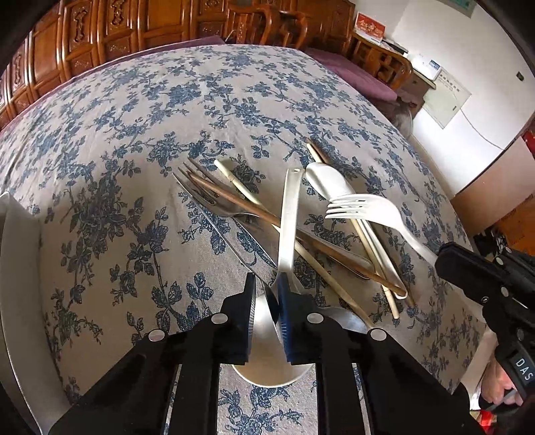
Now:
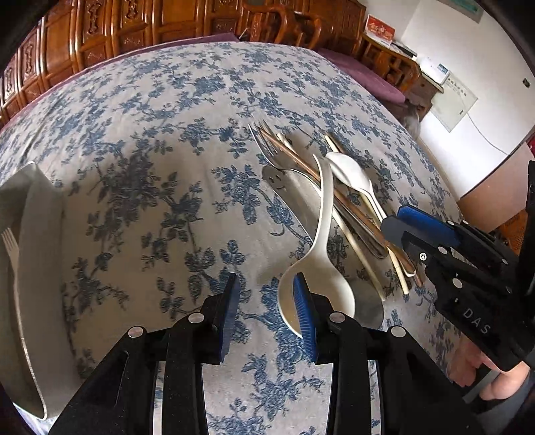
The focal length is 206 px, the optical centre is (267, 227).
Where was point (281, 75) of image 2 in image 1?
[262, 78]
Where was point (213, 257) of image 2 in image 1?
[180, 292]
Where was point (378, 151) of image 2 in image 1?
[367, 157]
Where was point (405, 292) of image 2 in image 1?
[395, 316]
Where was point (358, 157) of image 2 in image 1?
[344, 166]
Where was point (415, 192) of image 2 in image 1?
[408, 200]
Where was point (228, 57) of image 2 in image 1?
[207, 61]
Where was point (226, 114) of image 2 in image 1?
[198, 126]
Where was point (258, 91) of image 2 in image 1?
[235, 97]
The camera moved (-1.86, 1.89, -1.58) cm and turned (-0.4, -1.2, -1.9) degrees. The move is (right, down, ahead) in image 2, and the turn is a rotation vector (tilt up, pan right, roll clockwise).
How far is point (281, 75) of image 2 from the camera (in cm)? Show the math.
In image 1: (262, 78)
Lens distortion: too large to triangulate
Estimated depth ≈ 29.0 cm
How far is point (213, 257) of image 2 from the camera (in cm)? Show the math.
In image 1: (180, 292)
Lens distortion: too large to triangulate
Estimated depth ≈ 14.0 cm
